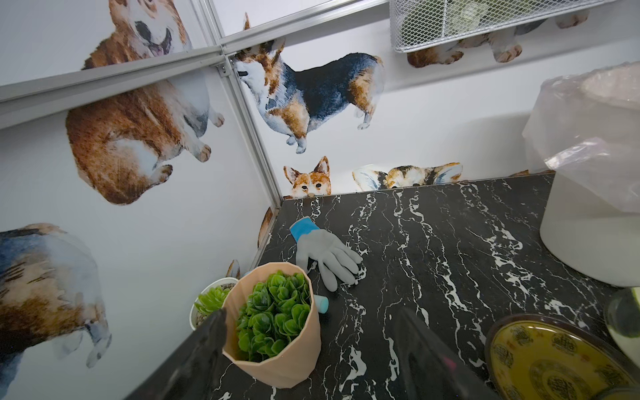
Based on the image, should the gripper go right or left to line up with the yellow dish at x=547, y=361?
right
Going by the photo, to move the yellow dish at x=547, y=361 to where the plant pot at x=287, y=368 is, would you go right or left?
left
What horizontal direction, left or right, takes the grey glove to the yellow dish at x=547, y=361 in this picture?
right
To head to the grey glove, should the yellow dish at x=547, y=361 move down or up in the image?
up
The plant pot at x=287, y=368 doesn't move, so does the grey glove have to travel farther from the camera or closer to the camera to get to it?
closer
